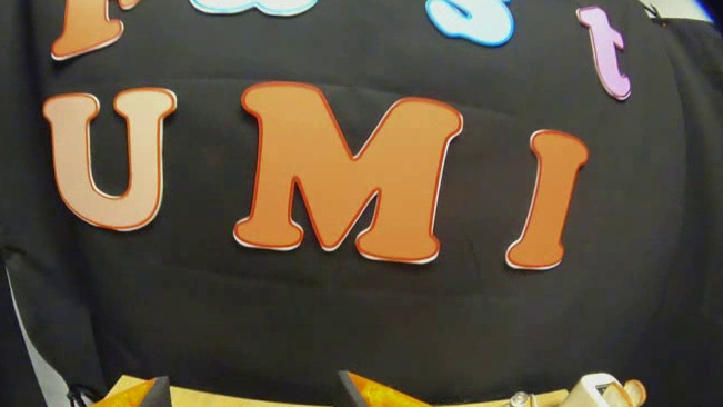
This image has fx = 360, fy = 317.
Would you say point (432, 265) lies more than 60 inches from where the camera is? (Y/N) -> N
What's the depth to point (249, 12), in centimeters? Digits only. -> 51.8
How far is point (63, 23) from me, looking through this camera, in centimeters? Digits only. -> 46.4
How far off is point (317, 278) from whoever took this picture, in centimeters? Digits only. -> 60.4
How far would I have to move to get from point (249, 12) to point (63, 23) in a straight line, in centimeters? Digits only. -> 42.5
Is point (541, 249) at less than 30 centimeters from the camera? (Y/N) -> N
